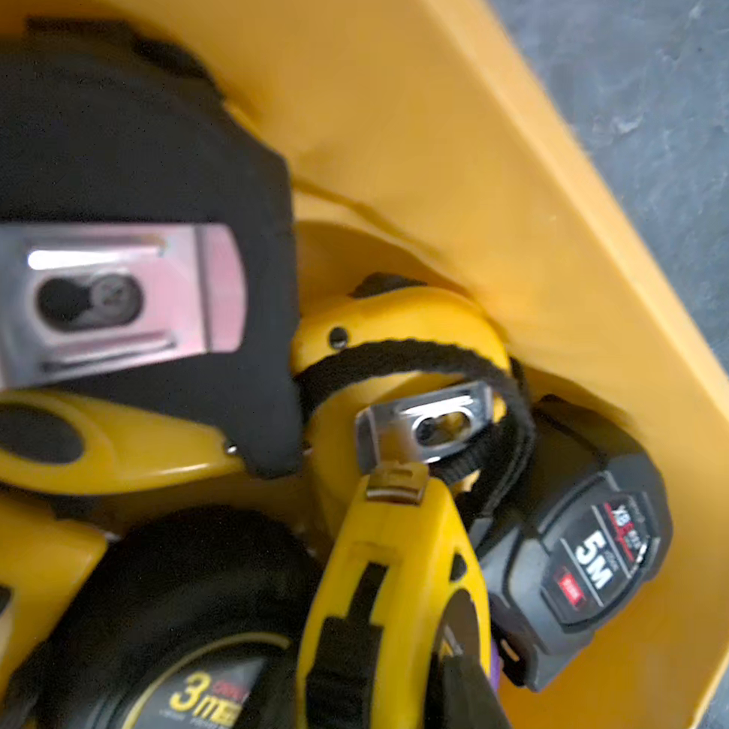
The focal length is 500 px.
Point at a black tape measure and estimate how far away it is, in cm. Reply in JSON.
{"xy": [575, 543], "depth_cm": 14.3}
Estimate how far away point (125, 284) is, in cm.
6.9
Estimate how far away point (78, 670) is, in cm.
8.8
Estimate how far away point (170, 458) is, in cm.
8.3
